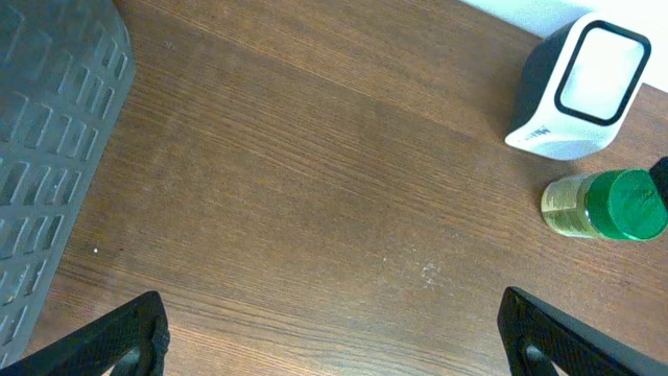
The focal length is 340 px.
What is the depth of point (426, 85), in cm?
37.8
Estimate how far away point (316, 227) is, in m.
0.347
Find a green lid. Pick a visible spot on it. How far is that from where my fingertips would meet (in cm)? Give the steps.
Where the fingertips would meet: at (332, 308), depth ≈ 9.5 cm
Green lid: at (627, 212), depth ≈ 29.8 cm
Ahead = object depth - fingertip depth = 29.8 - 9.5 = 20.3 cm
Right of the fingertips ≈ 26.1 cm
Down from the fingertips ≈ -1.2 cm
Straight-line distance = √(ahead² + right² + down²) = √(20.3² + 26.1² + (-1.2)²) = 33.1 cm
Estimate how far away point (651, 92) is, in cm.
42.1
